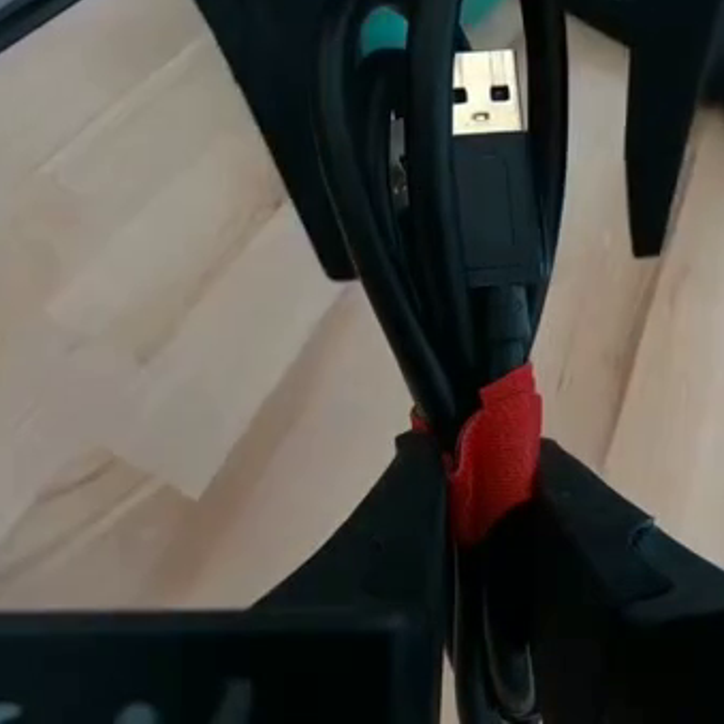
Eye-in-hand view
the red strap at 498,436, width 10 mm
